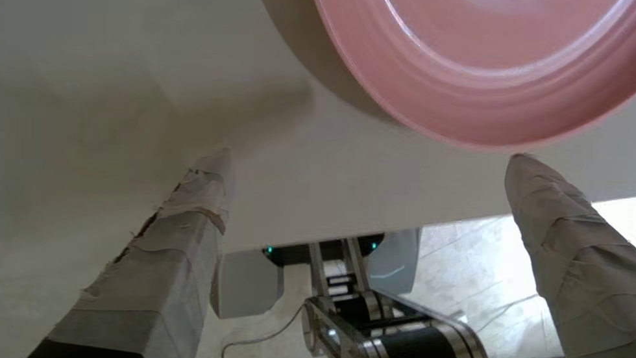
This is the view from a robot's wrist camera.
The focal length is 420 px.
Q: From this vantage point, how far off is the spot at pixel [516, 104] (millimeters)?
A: ~203 mm
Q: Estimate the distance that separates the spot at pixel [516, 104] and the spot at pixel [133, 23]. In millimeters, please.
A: ~172 mm
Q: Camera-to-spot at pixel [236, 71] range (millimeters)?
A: ~172 mm
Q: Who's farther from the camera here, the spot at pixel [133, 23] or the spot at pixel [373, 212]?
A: the spot at pixel [373, 212]
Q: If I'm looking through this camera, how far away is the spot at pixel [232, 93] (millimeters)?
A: ~176 mm
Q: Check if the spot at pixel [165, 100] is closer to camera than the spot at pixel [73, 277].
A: yes
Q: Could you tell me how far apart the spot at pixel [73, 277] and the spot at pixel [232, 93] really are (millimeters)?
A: ~114 mm
